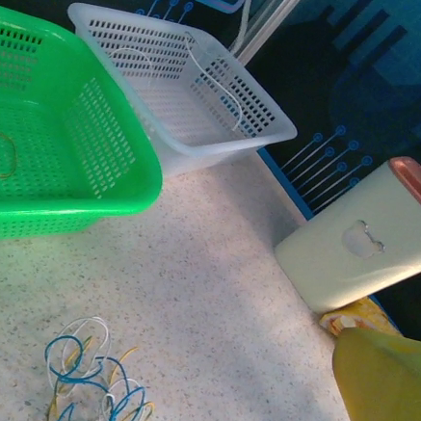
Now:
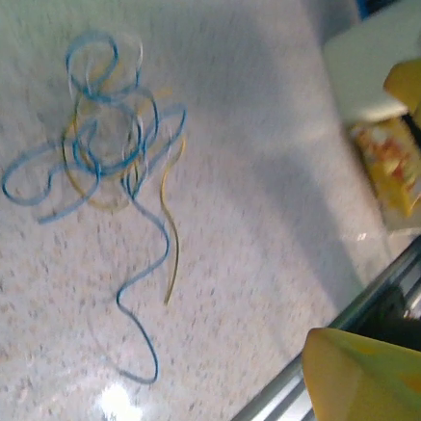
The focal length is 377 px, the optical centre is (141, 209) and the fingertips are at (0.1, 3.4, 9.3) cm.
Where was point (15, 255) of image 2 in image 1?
out of view
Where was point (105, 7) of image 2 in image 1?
[77, 286]
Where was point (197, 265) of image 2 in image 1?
out of view
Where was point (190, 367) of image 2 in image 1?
out of view
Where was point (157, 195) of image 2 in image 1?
out of view
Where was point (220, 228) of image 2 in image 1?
out of view
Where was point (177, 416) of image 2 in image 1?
out of view
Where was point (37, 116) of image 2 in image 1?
[24, 402]
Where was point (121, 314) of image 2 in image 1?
out of view
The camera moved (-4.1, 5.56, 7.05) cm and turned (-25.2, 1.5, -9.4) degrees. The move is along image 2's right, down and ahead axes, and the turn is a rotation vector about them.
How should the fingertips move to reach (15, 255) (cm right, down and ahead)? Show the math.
Same point in image 1: out of view, so can't triangulate
Estimated depth ~ 21.4 cm
Right of the camera = (x - centre x) * depth / focal length = (15 - 141) * 21.4 / 377 = -7.2 cm
Down from the camera = (y - centre y) * depth / focal length = (255 - 209) * 21.4 / 377 = 2.6 cm
From the fingertips = (right, down, depth) - fingertips = (-7.2, 2.6, 21.4) - (0.1, 3.4, 9.3) = (-7.3, -0.8, 12.1) cm
Between the fingers? no
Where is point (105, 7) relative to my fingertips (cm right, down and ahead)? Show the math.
Same point in image 1: (77, 286)
Lens distortion: small
With the camera's turn undone = (77, 286) rotated by (25.2, -1.5, 9.4) degrees = (68, 105)
Disparity in y = 105 - 7 = 98 px
Pixels from centre = 105 - 209 = -104 px
Depth = (focal length * move down - pixels from centre * move ahead) / disparity = (377 * 5.56 - (-104) * 7.05) / 98 = (2096.12 - (-733.2)) / 98 = 2829.32 / 98 = 28.9 cm
Right of the camera ~ -2.8 cm
Down from the camera ~ -15.7 cm
From the fingertips = (right, down, depth) - fingertips = (-2.8, -15.7, 28.9) - (0.1, 3.4, 9.3) = (-2.9, -19.1, 19.6) cm
Between the fingers? no
